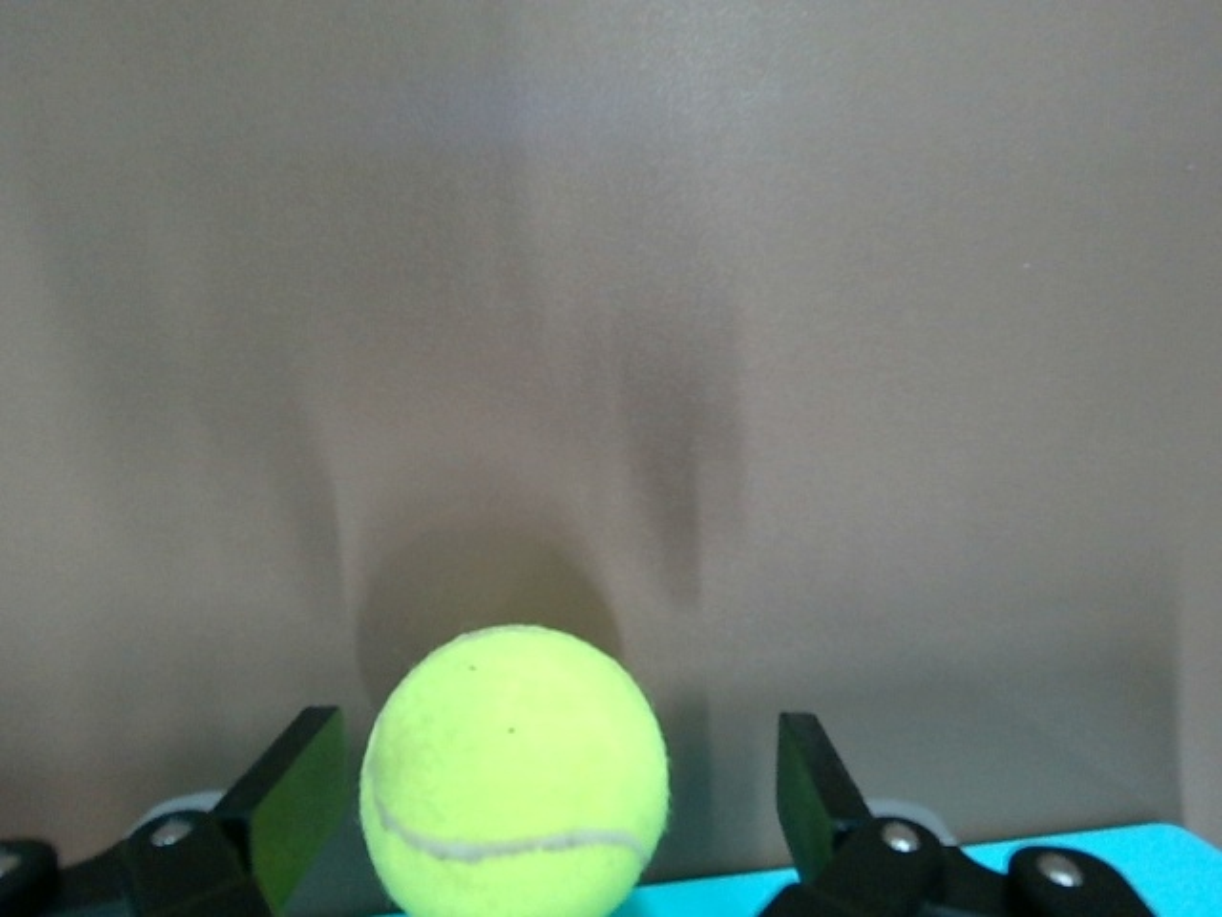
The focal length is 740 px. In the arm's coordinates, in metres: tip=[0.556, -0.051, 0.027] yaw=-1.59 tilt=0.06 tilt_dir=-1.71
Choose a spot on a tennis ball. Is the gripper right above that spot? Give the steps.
Tennis ball: at (514, 772)
Going straight down, the gripper lands at: (567, 730)
Error right in the image ~ -0.010 m
Error up in the image ~ 0.003 m
Image right, in the arm's axes = (cos(yaw), sin(yaw)) = (cos(-1.59), sin(-1.59)) = (-0.019, -1.000)
Image up, in the arm's axes = (-sin(yaw), cos(yaw)) = (1.000, -0.019)
Move = error right * image right + error up * image up = -0.010 * (-0.019, -1.000) + 0.003 * (1.000, -0.019) = (0.003, 0.010) m
New position = tip + move = (0.556, -0.051) + (0.003, 0.010) = (0.559, -0.041) m
Length of the move = sqrt(0.003**2 + 0.010**2) = 0.010 m
Lined up (within 0.02 m)? 0.010 < 0.02, so yes
